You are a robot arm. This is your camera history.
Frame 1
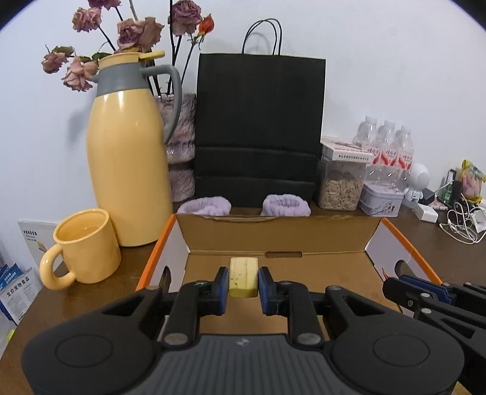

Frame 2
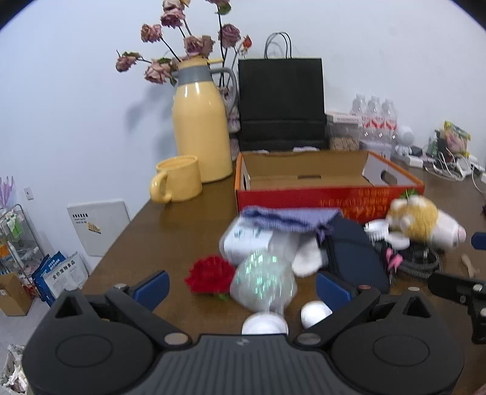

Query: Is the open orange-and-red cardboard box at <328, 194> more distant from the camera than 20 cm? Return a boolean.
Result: true
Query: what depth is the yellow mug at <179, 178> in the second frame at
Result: Approximately 44.6 cm.
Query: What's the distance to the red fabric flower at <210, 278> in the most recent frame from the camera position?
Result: Around 22.7 cm.
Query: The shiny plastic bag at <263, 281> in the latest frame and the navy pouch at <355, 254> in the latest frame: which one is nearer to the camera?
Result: The nearer one is the shiny plastic bag.
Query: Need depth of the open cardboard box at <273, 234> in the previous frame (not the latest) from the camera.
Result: Depth: 32.9 cm.
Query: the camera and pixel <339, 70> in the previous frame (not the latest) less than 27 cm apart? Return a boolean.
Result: false
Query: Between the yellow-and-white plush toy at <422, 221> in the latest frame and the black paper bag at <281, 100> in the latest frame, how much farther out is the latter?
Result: Approximately 36.8 cm.
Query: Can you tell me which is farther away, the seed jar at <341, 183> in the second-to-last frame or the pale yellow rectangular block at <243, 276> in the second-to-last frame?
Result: That would be the seed jar.
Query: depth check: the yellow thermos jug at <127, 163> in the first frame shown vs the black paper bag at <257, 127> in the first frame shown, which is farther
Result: The black paper bag, by depth.
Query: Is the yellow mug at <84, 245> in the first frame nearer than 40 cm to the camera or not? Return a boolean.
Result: true
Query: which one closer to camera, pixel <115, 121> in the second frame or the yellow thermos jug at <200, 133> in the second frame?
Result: The yellow thermos jug at <200, 133> in the second frame.
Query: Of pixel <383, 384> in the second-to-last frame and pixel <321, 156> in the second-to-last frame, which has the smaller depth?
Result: Pixel <383, 384> in the second-to-last frame, by the look of it.
